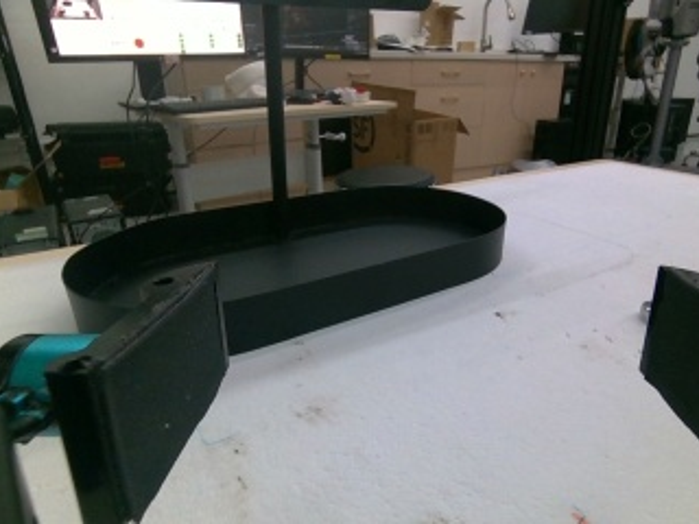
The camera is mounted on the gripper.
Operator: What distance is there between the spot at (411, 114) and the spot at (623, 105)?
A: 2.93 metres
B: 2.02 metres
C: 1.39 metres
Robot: B
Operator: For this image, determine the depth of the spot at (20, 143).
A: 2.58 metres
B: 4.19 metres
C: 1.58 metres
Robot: A
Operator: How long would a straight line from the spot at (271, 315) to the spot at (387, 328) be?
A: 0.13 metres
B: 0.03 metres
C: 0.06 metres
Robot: C
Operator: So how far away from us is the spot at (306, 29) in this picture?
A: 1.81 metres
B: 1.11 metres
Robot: A
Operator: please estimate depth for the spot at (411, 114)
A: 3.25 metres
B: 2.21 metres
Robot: B
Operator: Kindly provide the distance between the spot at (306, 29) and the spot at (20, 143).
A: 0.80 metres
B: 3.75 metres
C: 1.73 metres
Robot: C
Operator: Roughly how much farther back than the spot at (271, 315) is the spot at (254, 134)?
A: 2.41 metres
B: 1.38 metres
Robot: A
